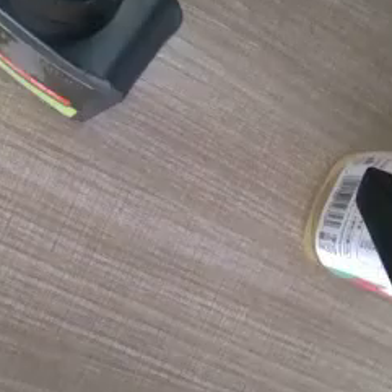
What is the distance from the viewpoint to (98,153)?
25.8 cm

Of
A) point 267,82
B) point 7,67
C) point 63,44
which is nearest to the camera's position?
point 63,44

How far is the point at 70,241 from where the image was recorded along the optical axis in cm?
25.5

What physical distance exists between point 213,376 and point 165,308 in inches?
1.86

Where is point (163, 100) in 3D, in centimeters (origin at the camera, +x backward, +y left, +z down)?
(-26.8, 1.7, -4.8)

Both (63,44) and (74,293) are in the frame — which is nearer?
(63,44)

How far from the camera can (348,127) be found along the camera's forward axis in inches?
11.92

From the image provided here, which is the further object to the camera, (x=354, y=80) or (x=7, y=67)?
(x=354, y=80)

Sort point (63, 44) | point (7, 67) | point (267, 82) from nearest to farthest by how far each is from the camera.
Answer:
point (63, 44) → point (7, 67) → point (267, 82)

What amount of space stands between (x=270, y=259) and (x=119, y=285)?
8.3 cm

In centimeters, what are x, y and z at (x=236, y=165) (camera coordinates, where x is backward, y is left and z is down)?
(-28.3, -2.0, -1.6)

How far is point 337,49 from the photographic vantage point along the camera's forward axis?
30.0 cm

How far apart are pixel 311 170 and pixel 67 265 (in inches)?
5.43

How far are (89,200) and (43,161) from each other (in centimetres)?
3.0

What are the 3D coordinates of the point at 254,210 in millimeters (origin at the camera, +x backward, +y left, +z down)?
(-288, -29, 8)

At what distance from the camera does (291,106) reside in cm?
29.2

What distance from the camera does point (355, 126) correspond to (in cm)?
30.4

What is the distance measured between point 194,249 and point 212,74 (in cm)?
9.0

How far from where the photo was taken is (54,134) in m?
0.250

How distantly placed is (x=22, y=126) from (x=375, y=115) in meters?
0.187

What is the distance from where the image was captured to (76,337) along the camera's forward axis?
0.259 metres

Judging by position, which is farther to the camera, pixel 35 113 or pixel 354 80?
pixel 354 80

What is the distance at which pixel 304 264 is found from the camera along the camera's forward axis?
0.990 ft
